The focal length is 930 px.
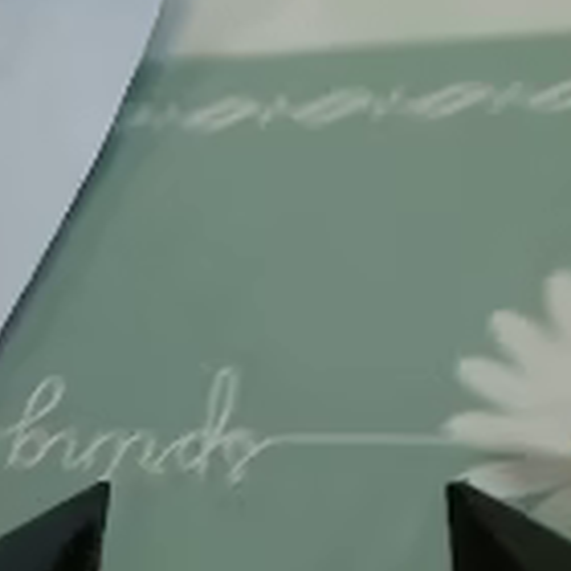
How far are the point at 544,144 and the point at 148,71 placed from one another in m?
0.128

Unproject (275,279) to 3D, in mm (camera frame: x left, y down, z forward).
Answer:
(3, -2, 310)

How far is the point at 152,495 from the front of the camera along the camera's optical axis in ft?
1.104

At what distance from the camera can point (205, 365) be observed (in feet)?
1.054

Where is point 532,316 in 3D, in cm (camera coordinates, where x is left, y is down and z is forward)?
(-7.7, 1.0, 29.4)

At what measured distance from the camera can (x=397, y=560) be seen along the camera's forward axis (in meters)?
0.320

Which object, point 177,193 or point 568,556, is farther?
point 177,193

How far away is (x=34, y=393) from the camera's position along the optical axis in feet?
1.107

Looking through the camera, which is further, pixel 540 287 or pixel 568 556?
pixel 540 287

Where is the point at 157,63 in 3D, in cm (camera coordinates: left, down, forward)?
(4.2, -7.2, 30.7)

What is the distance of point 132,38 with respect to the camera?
307mm

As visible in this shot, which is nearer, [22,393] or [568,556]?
[568,556]

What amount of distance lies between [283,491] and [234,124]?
0.127m

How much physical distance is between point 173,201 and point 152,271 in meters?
0.025

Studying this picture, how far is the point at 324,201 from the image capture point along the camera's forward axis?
0.993 ft

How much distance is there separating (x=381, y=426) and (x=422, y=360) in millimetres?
27

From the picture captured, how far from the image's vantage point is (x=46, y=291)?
12.96 inches

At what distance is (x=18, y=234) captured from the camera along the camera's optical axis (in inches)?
12.85

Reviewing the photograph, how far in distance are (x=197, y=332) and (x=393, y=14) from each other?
12.1 centimetres

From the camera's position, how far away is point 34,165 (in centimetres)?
32.1

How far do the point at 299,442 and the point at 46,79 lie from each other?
0.490 feet
